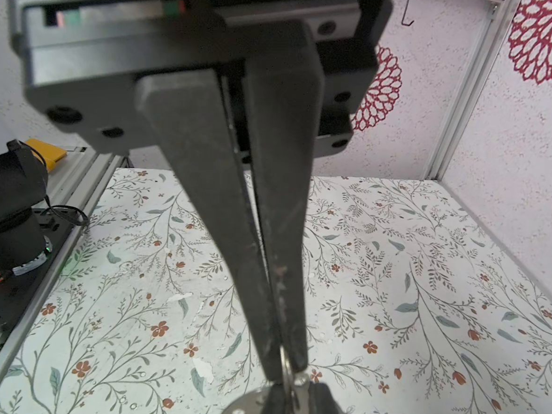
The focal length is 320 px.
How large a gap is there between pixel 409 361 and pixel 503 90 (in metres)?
0.554

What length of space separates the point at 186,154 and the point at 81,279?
41.4 cm

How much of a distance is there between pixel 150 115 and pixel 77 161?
653 mm

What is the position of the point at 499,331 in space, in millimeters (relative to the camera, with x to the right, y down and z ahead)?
(307, 160, 401)

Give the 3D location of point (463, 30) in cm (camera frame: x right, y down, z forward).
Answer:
(38.4, -33.6, 62.7)

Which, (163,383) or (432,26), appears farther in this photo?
(432,26)

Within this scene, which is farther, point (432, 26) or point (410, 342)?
point (432, 26)

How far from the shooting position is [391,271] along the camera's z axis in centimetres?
47.7

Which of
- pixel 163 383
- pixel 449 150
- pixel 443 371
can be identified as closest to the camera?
pixel 163 383

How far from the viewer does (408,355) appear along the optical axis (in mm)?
363

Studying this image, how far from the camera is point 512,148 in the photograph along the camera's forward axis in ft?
1.905

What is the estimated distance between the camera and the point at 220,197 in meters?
0.082

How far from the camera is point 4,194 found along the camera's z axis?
345 mm

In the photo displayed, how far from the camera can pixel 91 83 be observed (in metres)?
0.080

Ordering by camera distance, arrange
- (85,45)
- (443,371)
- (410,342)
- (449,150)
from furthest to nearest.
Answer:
(449,150)
(410,342)
(443,371)
(85,45)

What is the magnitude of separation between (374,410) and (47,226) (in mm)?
479

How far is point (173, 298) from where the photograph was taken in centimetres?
40.4

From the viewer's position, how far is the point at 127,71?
7.8cm

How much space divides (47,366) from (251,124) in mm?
370

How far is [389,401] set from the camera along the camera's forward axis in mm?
319

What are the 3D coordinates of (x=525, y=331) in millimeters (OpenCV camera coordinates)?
(348, 163, 405)
